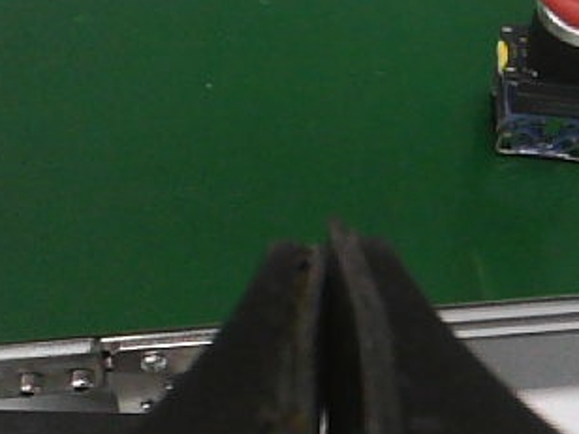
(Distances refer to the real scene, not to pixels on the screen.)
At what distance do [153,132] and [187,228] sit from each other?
0.134 feet

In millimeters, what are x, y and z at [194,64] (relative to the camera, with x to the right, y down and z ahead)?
(-36, -57, 341)

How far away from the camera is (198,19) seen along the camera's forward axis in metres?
0.353

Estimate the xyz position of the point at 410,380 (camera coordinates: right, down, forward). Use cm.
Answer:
(1.1, 1.4, 8.3)

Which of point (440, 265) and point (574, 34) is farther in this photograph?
point (440, 265)

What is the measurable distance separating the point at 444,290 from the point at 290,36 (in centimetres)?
11.8

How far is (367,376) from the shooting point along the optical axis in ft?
0.288

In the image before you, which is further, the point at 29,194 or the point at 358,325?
the point at 29,194

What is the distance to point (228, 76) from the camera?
1.113 feet

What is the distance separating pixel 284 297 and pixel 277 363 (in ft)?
0.050

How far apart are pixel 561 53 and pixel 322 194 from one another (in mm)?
91

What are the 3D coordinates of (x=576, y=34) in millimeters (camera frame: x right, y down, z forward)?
(89, -56, 278)

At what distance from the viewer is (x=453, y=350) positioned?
3.52 inches

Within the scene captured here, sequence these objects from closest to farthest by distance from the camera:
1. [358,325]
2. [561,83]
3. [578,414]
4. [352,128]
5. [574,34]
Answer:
[358,325]
[574,34]
[561,83]
[352,128]
[578,414]

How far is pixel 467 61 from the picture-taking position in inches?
13.70

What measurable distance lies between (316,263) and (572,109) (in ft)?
0.705

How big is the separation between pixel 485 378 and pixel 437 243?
223 millimetres

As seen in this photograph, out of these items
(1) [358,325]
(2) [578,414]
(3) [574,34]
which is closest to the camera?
(1) [358,325]

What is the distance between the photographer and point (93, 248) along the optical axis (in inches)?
11.78

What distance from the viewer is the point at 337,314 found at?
11.2 cm

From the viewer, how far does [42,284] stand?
0.292 meters

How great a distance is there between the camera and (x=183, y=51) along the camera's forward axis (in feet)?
1.129

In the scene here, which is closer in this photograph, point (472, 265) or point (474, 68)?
point (472, 265)
